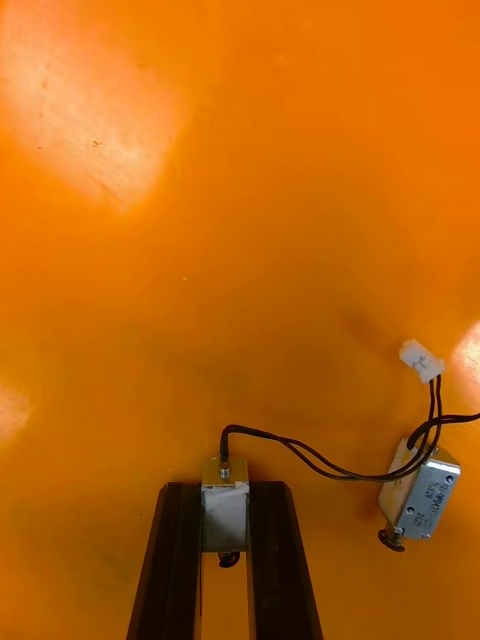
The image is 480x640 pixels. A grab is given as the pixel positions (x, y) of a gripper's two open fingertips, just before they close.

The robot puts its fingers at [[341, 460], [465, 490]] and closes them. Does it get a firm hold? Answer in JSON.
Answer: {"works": true}

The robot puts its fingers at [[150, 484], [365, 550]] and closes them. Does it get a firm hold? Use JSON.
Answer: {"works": false, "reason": "slips"}

